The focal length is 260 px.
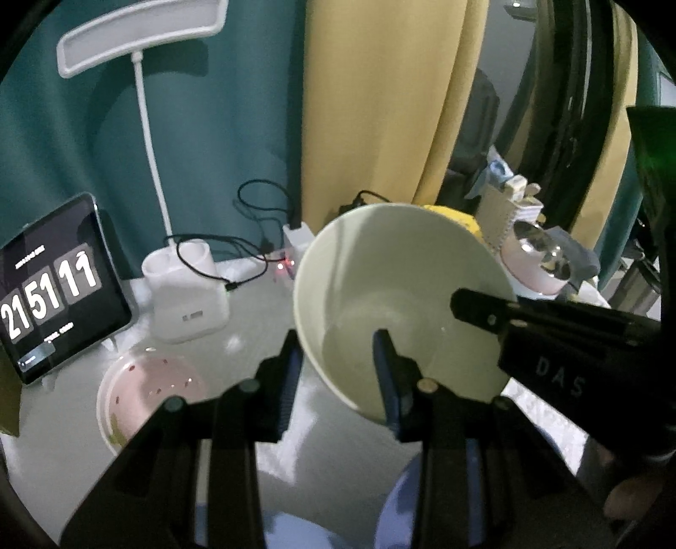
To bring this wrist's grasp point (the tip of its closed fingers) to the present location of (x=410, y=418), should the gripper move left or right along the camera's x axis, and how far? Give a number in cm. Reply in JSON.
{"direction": "right", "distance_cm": 2.3}

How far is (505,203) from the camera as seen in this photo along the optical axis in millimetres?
367

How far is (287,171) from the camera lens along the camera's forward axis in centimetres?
33.4

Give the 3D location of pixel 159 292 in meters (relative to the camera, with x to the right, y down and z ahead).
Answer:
(-0.212, 0.025, 0.259)

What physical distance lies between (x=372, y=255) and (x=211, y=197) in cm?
23.0

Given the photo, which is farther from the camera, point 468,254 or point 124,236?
point 124,236

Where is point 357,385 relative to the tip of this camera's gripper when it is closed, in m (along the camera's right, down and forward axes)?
(0.012, 0.030, 0.008)

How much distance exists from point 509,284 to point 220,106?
30.6 cm

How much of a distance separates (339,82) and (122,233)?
1.122 ft

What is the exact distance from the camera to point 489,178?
38.5 cm

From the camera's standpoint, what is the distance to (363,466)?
7.28 inches

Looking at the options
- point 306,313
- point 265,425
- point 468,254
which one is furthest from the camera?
point 468,254

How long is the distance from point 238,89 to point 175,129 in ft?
0.264

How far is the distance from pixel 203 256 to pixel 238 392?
243mm

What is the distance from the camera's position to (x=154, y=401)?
0.196 m

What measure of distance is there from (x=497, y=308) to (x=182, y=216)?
327 millimetres

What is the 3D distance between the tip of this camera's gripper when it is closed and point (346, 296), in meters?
0.043

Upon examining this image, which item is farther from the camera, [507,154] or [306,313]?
[507,154]

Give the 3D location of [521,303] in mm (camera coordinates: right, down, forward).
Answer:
(96, 16, 108)

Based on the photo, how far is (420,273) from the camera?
169 millimetres

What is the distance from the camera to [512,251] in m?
0.283

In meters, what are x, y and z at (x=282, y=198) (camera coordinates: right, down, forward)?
(-0.075, -0.103, 0.346)

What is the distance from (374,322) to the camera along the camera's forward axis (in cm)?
17.0

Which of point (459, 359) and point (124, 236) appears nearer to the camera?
point (459, 359)

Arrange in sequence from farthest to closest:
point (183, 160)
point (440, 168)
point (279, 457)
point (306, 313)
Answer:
point (440, 168)
point (183, 160)
point (279, 457)
point (306, 313)

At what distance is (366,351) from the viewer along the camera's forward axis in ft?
0.520

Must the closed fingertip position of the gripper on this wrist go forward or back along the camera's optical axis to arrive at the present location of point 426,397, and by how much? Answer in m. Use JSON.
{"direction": "back", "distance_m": 0.060}
